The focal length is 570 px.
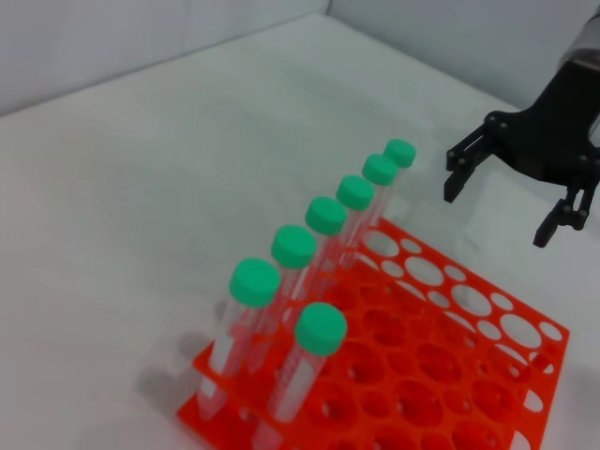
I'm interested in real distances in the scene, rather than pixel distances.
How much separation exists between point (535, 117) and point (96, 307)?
325mm

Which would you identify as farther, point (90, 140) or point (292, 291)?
point (90, 140)

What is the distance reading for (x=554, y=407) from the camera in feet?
1.358

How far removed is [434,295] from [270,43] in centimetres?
48.5

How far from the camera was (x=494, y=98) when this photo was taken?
34.02 inches

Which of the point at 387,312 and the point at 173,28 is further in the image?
the point at 173,28

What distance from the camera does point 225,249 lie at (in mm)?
429

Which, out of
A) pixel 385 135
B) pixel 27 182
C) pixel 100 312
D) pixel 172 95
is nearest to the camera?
pixel 100 312

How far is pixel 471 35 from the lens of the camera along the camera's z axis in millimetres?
846

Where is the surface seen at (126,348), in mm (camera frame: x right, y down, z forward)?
(-99, 71, 339)

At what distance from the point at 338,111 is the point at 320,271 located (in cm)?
36.7

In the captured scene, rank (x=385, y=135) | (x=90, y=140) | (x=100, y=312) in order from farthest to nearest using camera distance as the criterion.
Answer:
(x=385, y=135)
(x=90, y=140)
(x=100, y=312)

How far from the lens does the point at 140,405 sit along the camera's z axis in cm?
31.5

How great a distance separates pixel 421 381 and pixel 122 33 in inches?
16.46

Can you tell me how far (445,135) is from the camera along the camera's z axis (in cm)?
70.9

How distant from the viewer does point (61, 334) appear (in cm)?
33.2

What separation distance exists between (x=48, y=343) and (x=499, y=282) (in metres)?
0.369

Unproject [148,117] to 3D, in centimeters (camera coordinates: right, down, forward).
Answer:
(-13.4, -10.2, 53.2)

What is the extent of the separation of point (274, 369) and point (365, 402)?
0.051 m

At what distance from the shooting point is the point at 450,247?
0.526 m

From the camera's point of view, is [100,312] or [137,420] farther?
[100,312]

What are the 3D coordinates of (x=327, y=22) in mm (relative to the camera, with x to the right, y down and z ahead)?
(52, -317, 889)

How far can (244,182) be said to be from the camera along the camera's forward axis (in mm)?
501
